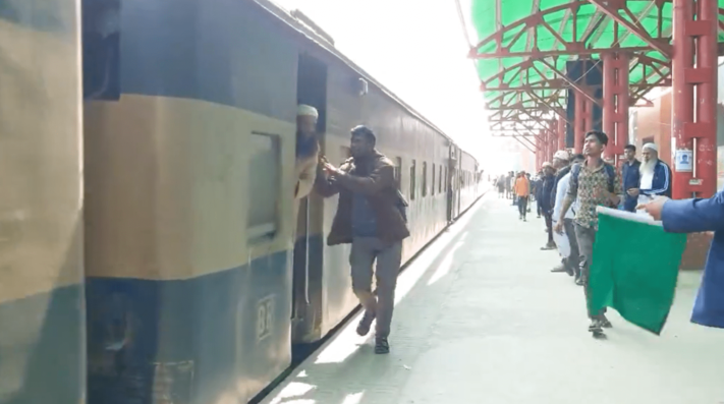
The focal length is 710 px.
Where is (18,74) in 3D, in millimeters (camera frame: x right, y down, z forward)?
(-1062, -394, 2164)

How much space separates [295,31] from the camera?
4.29 metres

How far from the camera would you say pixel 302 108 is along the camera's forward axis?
4853mm

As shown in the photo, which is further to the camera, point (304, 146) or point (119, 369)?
point (304, 146)

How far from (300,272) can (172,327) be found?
2256 millimetres

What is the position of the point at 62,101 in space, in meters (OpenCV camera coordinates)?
(-1.03, -0.35, 2.40)

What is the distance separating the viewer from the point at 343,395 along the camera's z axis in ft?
14.9

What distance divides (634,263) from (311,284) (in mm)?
2364

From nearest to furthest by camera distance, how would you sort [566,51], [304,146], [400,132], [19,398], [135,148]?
1. [19,398]
2. [135,148]
3. [304,146]
4. [400,132]
5. [566,51]

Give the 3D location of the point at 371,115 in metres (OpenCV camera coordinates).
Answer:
(0.09, -0.86, 7.05)

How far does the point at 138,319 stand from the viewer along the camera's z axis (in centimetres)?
311

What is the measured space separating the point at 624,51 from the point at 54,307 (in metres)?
16.6

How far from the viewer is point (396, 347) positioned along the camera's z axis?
5.87 metres

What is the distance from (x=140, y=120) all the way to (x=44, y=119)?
75cm

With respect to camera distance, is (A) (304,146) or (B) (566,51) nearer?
(A) (304,146)

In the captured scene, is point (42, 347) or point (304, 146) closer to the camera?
point (42, 347)

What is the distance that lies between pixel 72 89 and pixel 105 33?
770mm

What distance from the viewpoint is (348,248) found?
6.58 meters

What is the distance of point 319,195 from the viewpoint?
5.42 meters

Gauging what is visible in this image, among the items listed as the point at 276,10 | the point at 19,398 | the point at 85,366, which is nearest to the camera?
the point at 19,398

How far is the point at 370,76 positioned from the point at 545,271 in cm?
546

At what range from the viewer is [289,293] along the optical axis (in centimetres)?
452

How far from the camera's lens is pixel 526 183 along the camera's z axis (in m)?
23.4
